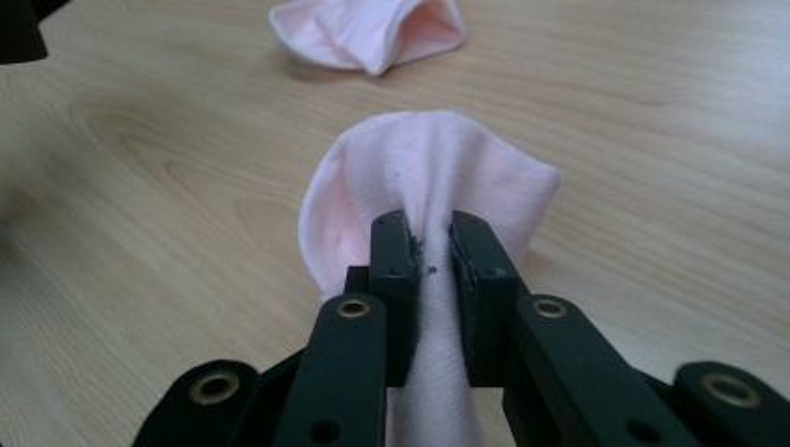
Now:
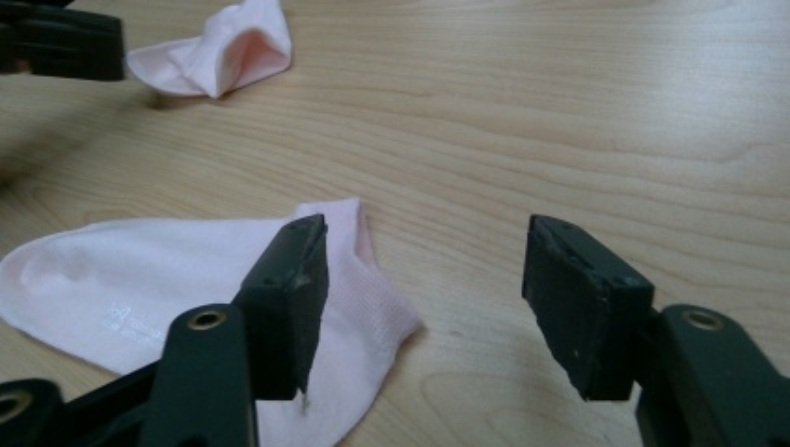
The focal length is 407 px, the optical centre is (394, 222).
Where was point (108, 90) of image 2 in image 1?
[230, 48]
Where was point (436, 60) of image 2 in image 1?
[660, 59]
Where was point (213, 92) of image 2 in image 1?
[373, 68]
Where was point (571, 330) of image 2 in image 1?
on the gripper
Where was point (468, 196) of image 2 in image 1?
[750, 249]
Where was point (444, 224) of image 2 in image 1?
[724, 283]
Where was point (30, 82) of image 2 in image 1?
[135, 30]
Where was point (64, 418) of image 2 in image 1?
on the gripper
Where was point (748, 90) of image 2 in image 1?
out of view
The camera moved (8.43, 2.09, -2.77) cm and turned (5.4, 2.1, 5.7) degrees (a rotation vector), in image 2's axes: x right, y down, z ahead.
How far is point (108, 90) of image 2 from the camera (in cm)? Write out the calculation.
In image 1: (230, 48)
Lens distortion: small
With the camera's turn undone = (230, 48) rotated by (-5.4, -2.1, -5.7) degrees = (204, 107)
Disparity in x = 204 - 108 = 96 px
Pixels from centre = 204 - 394 = -190 px
Depth = (focal length × move right - pixels from centre × move ahead) / disparity = (407 × 8.43 - (-190) × (-2.77)) / 96 = (3431.01 - 526.3) / 96 = 2904.71 / 96 = 30.3 cm
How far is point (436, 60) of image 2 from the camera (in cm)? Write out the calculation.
In image 1: (660, 59)
Lens distortion: small
With the camera's turn undone = (660, 59) rotated by (-5.4, -2.1, -5.7) degrees = (616, 82)
Disparity in x = 616 - 436 = 180 px
Pixels from centre = 616 - 394 = 222 px
Depth = (focal length × move right - pixels from centre × move ahead) / disparity = (407 × 8.43 - 222 × (-2.77)) / 180 = (3431.01 - (-614.94)) / 180 = 4045.95 / 180 = 22.5 cm
